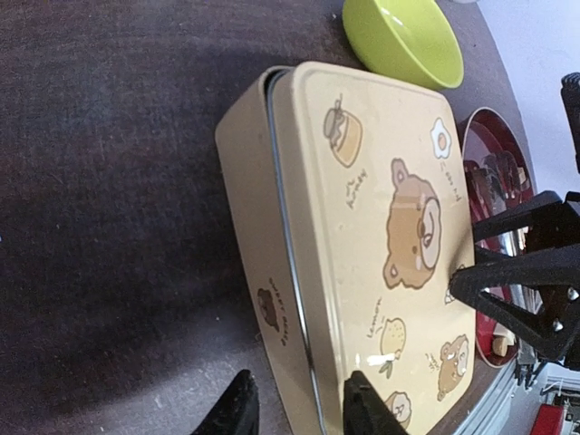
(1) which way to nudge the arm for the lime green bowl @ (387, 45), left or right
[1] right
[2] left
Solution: 1
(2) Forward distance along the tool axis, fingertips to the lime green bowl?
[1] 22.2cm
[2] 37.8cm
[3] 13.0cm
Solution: 3
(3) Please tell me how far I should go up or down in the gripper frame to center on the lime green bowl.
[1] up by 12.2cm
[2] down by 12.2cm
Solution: 1
